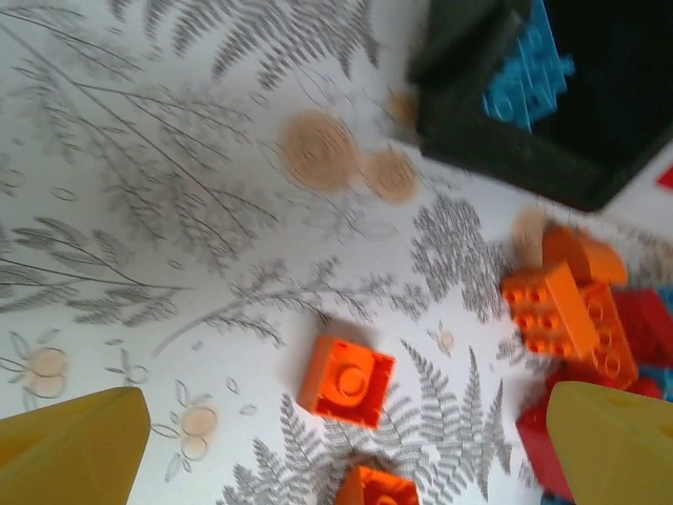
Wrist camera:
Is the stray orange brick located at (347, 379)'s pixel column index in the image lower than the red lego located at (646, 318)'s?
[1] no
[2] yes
2
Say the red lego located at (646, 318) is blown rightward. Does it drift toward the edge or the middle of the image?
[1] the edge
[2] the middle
1
